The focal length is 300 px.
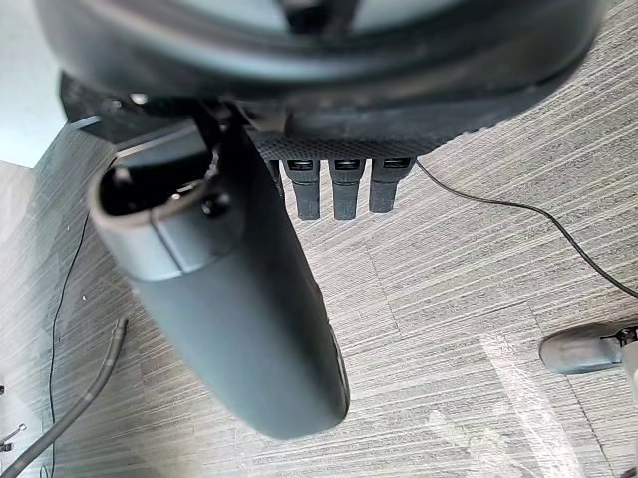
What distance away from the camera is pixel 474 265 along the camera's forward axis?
0.617 meters

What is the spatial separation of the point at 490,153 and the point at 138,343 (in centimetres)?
139.7

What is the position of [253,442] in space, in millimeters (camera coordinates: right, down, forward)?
(-197, 575, 864)

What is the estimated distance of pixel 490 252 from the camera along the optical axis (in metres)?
0.603

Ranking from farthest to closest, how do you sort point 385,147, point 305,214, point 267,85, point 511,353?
point 511,353
point 305,214
point 385,147
point 267,85

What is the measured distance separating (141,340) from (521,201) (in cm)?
137.9

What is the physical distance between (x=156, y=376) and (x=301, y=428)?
132.8cm

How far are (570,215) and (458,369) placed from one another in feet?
1.188

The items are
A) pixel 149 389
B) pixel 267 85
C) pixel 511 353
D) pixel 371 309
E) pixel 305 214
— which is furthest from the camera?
pixel 149 389

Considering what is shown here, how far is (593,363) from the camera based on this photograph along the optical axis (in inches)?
18.74

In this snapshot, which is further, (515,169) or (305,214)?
(515,169)

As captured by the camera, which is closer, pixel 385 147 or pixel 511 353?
pixel 385 147

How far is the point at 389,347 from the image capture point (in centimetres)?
69.4

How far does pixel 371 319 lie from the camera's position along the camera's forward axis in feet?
2.379

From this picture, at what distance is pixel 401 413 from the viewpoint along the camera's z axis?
66.3 cm

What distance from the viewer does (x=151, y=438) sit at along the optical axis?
1.117m

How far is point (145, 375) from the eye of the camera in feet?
3.888

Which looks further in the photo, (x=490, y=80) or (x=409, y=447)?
(x=409, y=447)

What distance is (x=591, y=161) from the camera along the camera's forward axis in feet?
1.745

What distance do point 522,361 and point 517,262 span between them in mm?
185

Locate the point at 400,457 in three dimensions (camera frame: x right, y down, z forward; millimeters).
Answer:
(170, 469, 653)

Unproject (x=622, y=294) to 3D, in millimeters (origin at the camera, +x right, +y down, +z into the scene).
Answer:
(499, 85, 488)

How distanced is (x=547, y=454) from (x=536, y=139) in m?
0.577
